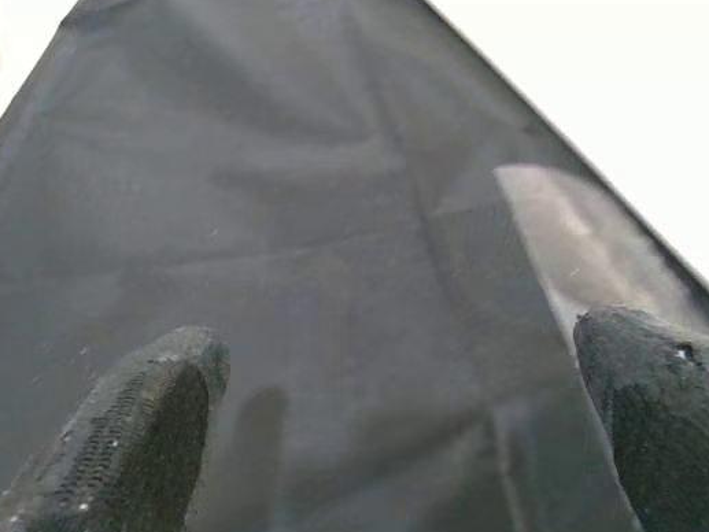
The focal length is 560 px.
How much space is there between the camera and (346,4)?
0.891ft

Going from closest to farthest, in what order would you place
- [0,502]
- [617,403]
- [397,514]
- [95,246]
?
[0,502] → [617,403] → [397,514] → [95,246]

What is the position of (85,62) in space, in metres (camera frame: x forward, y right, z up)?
(0.250, -0.119, 0.090)

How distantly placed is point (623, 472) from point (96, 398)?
77 millimetres

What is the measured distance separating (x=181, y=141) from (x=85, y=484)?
178mm

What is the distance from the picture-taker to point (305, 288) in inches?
7.17

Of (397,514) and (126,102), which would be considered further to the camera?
(126,102)

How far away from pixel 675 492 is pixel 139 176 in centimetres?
19.4

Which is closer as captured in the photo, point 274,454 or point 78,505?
point 78,505

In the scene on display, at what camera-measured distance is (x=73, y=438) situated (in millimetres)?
67

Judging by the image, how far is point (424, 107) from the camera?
0.23m

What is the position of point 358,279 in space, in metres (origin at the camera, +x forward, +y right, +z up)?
(0.183, 0.001, -0.004)

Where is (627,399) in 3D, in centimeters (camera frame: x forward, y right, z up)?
(8.1, 4.1, -2.0)

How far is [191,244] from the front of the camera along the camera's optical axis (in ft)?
0.62

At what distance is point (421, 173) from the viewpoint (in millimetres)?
206

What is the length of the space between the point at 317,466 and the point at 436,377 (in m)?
0.04

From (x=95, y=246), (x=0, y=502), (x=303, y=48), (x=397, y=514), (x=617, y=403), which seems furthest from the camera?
(x=303, y=48)

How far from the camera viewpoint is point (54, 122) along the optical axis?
227 mm

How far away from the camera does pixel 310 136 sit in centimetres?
22.0

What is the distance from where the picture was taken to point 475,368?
158 millimetres

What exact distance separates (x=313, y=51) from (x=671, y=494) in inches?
8.92

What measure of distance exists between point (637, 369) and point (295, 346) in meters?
0.11

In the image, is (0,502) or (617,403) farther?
(617,403)
